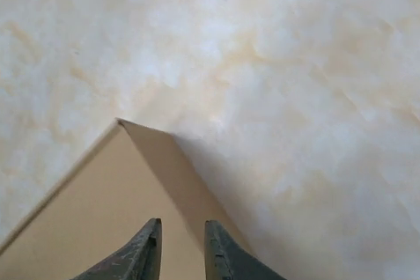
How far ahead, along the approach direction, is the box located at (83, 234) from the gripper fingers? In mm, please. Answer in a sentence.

Along the tool axis, the box located at (83, 234) sits beyond the tool tip by 35 mm.

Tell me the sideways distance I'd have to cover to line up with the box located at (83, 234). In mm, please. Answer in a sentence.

The side offset from the fingertips to the box located at (83, 234) works out to 62 mm left.

